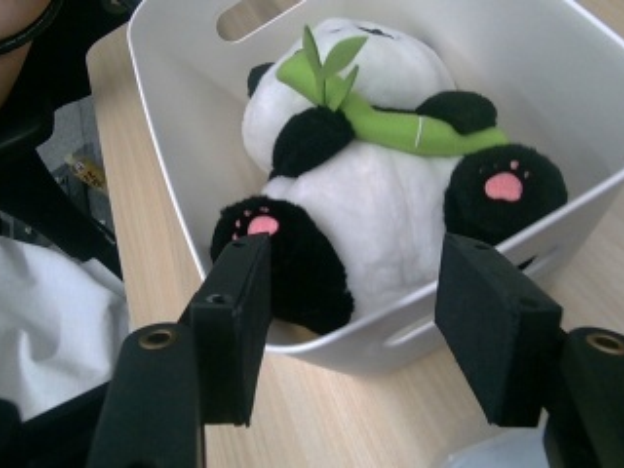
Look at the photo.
Question: Depth check: which is nearer the camera, the point at (166,24) or the point at (22,287)? Tell me briefly.
Answer: The point at (166,24) sits closer.

Question: what depth is the point at (338,303) at
Tell me briefly.
Answer: Somewhere near 7.3 in.

Question: Work out whether the point at (98,149) or the point at (293,143) is the more distant one. Tell me briefly.
Answer: Farther: the point at (98,149)

Question: Work out how far the point at (437,272) is from the camera's viewpoint. Tell me briefly.
Answer: About 7.7 in from the camera.

Question: Please report the distance between the lens and the point at (582,158). Tell me briefly.
Answer: Roughly 8.5 in.

